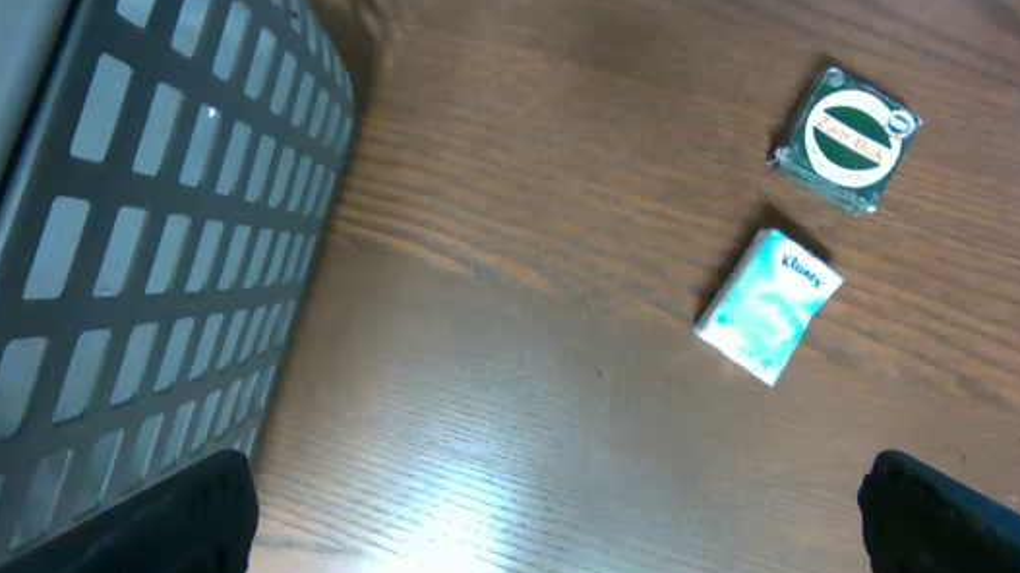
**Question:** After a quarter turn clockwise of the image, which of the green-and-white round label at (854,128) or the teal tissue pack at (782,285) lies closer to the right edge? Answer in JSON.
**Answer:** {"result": "the green-and-white round label"}

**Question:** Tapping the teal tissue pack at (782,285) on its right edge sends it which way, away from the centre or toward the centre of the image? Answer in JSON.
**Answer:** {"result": "toward the centre"}

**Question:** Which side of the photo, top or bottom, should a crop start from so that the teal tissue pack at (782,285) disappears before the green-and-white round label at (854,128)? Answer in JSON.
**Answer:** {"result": "bottom"}

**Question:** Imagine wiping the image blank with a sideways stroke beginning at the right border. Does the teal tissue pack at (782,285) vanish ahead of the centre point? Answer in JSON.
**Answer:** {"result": "yes"}

